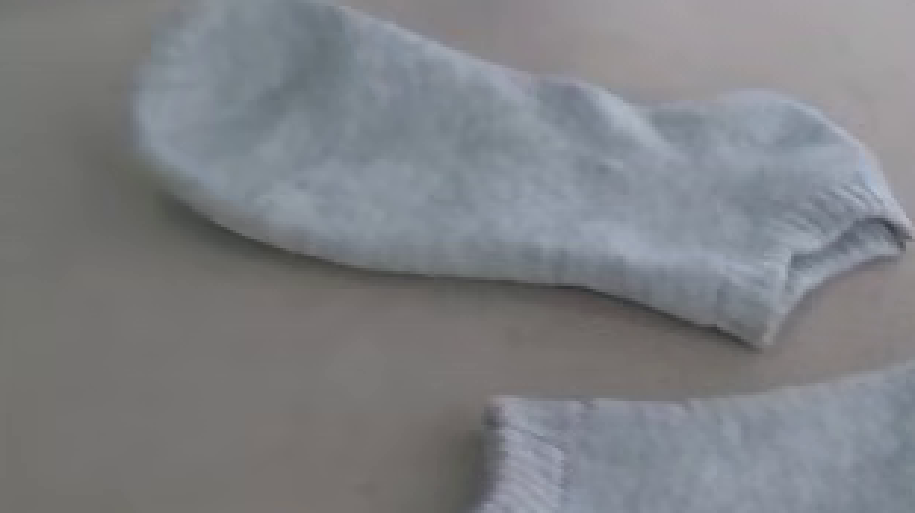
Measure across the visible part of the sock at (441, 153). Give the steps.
Physical size ≈ 18.6 cm
Edge pixels: (136, 88), (898, 252)
Size in the image = √((898 − 136)² + (252 − 88)²) = 779 px
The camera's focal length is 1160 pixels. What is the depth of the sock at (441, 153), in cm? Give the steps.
Depth = focal length × physical size ÷ size in the image = 1160 × 18.6 ÷ 779 = 27.7 cm
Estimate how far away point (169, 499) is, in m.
0.197
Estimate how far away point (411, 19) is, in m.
0.326
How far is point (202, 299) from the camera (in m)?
0.235
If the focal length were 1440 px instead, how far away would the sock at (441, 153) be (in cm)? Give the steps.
Depth = focal length × physical size ÷ size in the image = 1440 × 18.6 ÷ 779 = 34.4 cm
